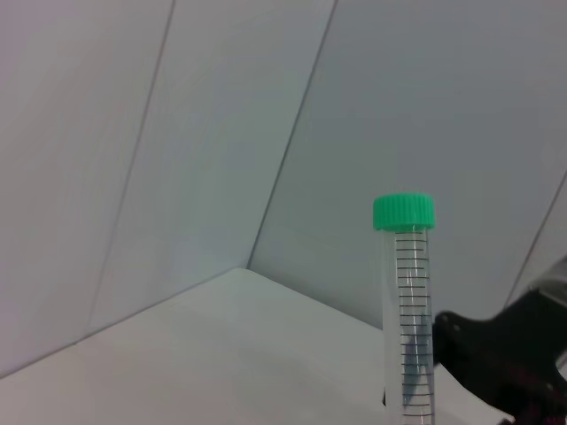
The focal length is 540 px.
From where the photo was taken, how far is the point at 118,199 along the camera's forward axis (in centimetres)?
50.4

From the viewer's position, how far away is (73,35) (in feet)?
1.236

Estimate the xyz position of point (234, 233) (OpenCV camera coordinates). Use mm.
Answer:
(-64, 27, 793)

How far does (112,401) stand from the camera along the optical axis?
473mm

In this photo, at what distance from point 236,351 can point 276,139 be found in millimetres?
320

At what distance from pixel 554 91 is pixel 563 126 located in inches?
1.82

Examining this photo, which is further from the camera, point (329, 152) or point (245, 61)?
point (329, 152)

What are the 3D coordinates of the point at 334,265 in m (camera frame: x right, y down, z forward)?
(0.088, 0.078, 0.838)

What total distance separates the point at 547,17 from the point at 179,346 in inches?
23.94

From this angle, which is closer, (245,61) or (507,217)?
(245,61)

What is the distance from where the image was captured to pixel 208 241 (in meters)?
0.724

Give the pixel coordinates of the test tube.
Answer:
(412, 320)

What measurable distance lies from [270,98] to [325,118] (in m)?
0.126

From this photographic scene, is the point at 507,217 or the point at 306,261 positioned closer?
the point at 507,217

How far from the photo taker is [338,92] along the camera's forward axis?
0.798 metres

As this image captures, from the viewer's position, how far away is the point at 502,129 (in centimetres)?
72.7

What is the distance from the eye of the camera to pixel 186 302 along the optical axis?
2.293 ft

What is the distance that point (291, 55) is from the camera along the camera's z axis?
715 millimetres
